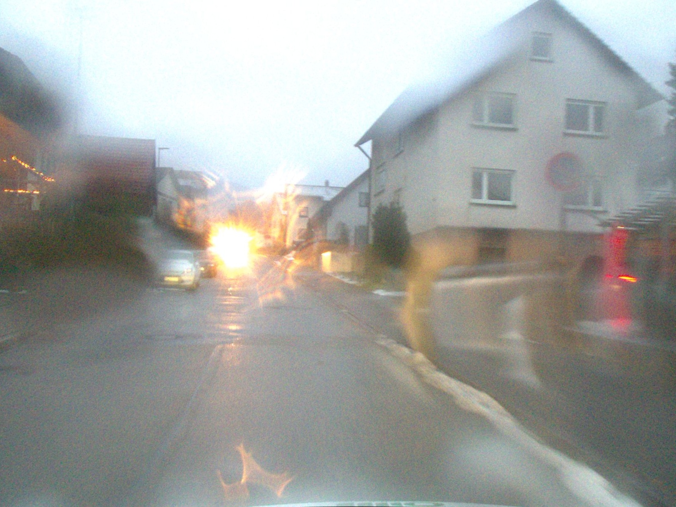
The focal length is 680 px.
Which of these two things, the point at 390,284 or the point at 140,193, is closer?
the point at 390,284

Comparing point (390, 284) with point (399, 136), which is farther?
point (399, 136)

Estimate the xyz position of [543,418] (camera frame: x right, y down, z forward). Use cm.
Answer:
(194, 148, 641)

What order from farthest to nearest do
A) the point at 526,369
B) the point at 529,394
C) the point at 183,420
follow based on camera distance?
the point at 526,369
the point at 529,394
the point at 183,420

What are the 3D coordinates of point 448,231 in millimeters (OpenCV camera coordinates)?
(4317, -813, 26395)

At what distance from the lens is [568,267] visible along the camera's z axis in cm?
2718

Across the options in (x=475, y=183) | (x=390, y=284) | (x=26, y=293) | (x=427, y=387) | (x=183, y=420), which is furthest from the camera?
(x=475, y=183)

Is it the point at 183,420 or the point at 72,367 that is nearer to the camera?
the point at 183,420

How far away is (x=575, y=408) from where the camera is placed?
6634 millimetres

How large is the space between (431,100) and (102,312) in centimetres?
1631

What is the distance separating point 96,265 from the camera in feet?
77.6

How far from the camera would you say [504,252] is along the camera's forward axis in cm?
2684

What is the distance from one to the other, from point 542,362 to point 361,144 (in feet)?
99.3

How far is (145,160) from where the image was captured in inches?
1716

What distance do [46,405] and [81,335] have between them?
6376 millimetres

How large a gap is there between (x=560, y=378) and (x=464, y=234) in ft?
60.5

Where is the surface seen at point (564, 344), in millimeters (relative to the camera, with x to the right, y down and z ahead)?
(3584, 1384, 10734)

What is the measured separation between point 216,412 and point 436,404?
231 cm

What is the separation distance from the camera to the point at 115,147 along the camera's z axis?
44182mm

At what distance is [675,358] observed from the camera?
7.99m

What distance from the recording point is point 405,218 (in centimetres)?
2693

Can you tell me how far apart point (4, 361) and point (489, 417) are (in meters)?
6.90

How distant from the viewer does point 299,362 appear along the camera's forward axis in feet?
32.9
